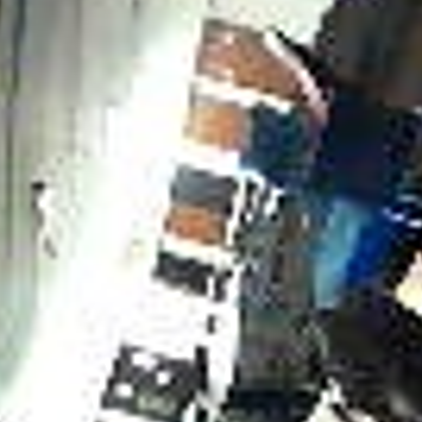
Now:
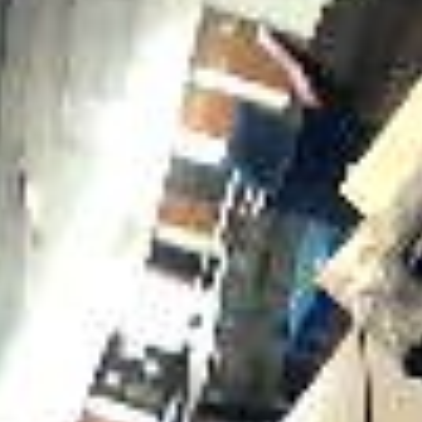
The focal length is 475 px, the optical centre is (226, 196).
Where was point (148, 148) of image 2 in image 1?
[154, 158]
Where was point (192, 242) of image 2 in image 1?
[199, 253]
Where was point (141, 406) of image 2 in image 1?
[155, 416]
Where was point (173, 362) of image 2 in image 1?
[187, 369]
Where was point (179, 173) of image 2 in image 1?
[185, 183]
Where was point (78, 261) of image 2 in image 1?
[89, 270]
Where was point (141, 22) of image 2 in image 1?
[146, 33]
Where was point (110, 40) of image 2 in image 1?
[117, 51]
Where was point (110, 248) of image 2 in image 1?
[119, 259]
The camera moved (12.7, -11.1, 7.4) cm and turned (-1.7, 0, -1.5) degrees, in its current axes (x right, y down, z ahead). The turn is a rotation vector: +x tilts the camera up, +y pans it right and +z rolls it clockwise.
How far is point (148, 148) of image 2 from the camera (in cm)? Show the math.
In image 1: (154, 158)
Lens distortion: small
Corrected for the turn = (154, 158) rotated by (1.7, 0, 1.5) degrees = (155, 142)
Shift in x = 155 - 148 = 7 px, too small to triangulate
Depth ≈ 646.4 cm
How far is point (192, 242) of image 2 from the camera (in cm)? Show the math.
In image 1: (199, 253)
Lens distortion: small
Corrected for the turn = (199, 253) rotated by (1.7, 0, 1.5) degrees = (198, 238)
Shift in x = 198 - 192 = 6 px, too small to triangulate
Depth ≈ 653.8 cm
